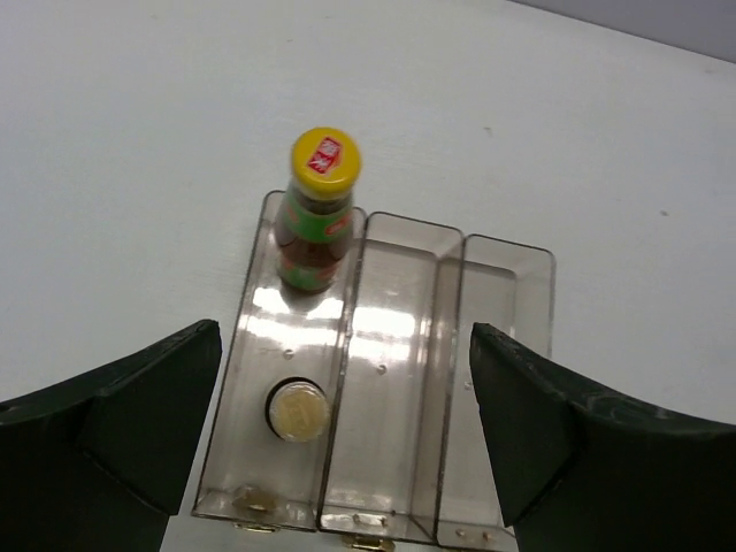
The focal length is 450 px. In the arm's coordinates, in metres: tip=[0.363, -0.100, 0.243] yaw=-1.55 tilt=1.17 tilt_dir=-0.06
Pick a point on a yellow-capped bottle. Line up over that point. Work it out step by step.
Yellow-capped bottle: at (313, 230)
Where the gripper would land: (296, 377)
Error right in the image: about -0.004 m
Error up in the image: about 0.070 m
Image right, in the arm's axes = (cos(yaw), sin(yaw)) = (cos(-1.55), sin(-1.55)) = (0.021, -1.000)
Image up, in the arm's axes = (-sin(yaw), cos(yaw)) = (1.000, 0.021)
Move = error right * image right + error up * image up = -0.004 * (0.021, -1.000) + 0.070 * (1.000, 0.021) = (0.070, 0.005) m
Target = tip + move = (0.363, -0.100) + (0.070, 0.005) = (0.433, -0.095) m
Distance to move = sqrt(0.070^2 + 0.005^2) = 0.070 m
Lined up already (within 0.02 m)? 0.070 >= 0.02, so no
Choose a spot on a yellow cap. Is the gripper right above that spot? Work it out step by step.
Yellow cap: at (326, 155)
Where the gripper would land: (296, 377)
Error right in the image: about -0.004 m
Error up in the image: about 0.086 m
Image right, in the arm's axes = (cos(yaw), sin(yaw)) = (cos(-1.55), sin(-1.55)) = (0.021, -1.000)
Image up, in the arm's axes = (-sin(yaw), cos(yaw)) = (1.000, 0.021)
Move = error right * image right + error up * image up = -0.004 * (0.021, -1.000) + 0.086 * (1.000, 0.021) = (0.086, 0.006) m
Target = tip + move = (0.363, -0.100) + (0.086, 0.006) = (0.449, -0.094) m
Distance to move = sqrt(0.086^2 + 0.006^2) = 0.086 m
Lined up (within 0.02 m)? 0.086 >= 0.02, so no
